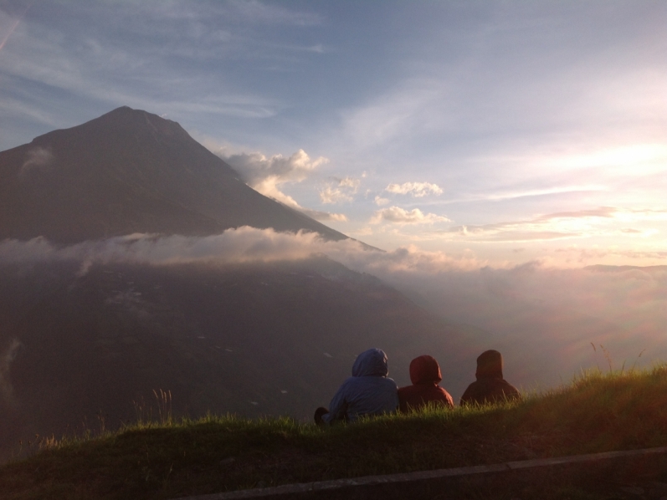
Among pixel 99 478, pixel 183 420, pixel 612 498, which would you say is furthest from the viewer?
pixel 183 420

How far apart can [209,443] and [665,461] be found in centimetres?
488

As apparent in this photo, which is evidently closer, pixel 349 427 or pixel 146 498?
pixel 146 498

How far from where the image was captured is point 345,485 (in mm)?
4063

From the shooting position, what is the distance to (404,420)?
5587 mm

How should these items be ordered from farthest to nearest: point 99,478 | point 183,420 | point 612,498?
point 183,420 → point 99,478 → point 612,498

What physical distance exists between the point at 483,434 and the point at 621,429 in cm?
150

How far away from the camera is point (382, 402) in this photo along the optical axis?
6.62 metres

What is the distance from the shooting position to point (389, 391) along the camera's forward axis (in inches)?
266

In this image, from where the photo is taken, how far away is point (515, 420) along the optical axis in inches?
219

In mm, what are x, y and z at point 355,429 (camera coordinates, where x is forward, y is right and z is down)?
(5501, 266, 2204)

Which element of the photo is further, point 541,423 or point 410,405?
point 410,405

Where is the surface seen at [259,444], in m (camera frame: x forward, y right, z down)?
(5.41, -0.90, 2.35)

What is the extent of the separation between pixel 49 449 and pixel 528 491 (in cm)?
568

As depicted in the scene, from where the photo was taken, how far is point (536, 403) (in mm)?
6019

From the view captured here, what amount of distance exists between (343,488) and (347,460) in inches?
29.4

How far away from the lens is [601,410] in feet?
17.7

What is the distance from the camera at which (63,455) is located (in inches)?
216

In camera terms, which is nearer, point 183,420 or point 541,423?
point 541,423

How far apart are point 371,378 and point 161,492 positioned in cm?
334

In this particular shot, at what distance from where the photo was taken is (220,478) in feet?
14.8

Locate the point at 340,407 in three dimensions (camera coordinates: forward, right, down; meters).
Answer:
(6.65, 0.10, 2.34)

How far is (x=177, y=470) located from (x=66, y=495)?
1031mm
